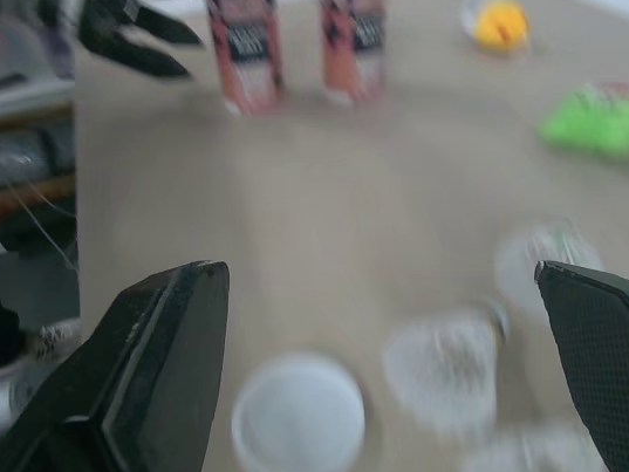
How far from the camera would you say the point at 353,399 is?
255mm

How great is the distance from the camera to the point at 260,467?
0.233 metres

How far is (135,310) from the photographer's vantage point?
0.233 feet

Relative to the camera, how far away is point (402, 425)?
24.4 centimetres

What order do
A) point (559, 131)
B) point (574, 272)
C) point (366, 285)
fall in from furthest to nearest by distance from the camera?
point (559, 131) > point (366, 285) > point (574, 272)

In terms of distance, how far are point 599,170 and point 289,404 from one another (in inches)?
13.04

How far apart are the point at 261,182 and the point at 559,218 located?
0.246 m

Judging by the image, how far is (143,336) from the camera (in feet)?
0.216

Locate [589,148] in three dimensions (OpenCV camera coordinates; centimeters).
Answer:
(24.3, -7.8, 39.1)

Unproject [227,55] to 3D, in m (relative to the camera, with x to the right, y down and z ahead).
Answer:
(-0.084, -0.175, 0.449)

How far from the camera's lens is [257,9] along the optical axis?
42.4 centimetres

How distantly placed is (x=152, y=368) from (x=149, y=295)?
0.015 m

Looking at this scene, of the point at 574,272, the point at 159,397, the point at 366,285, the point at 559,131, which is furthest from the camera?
the point at 559,131

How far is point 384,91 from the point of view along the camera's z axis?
507 millimetres

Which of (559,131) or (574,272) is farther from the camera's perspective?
(559,131)

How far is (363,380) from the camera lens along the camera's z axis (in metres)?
0.265

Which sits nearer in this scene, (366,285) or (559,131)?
(366,285)

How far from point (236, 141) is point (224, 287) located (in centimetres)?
37.3

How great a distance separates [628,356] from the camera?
0.069 m

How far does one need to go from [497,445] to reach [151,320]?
22.3 cm

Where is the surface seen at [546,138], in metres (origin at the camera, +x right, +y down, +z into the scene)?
(0.215, -0.090, 0.414)

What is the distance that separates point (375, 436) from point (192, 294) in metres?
0.196
